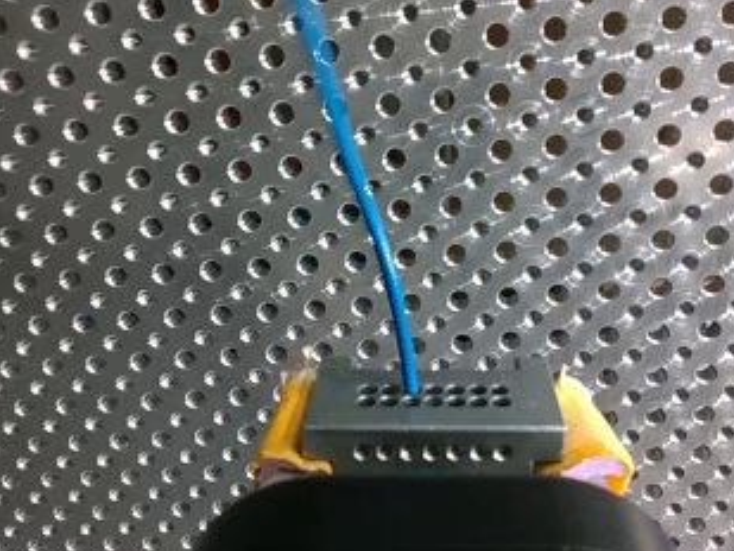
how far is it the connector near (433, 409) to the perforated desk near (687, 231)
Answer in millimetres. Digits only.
195
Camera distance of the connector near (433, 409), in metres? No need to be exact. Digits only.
0.11
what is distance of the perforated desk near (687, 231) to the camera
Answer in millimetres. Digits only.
267
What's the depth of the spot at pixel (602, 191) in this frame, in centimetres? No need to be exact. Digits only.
27
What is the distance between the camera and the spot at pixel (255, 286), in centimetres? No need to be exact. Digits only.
30
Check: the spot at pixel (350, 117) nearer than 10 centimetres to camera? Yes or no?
No
